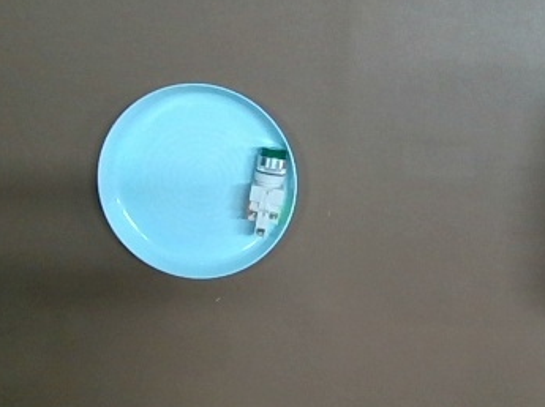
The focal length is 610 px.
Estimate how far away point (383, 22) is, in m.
0.559
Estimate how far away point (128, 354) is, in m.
0.620
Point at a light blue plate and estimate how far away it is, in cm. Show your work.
Position in the image: (177, 158)
Edge pixels: (98, 181), (296, 181)
Size in pixels = 296 - 98 = 198 px
Actual size ≈ 18.5 cm
Depth = focal length · actual size / size in pixels = 610 · 18.5 / 198 = 57.0 cm
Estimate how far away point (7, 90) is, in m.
0.565
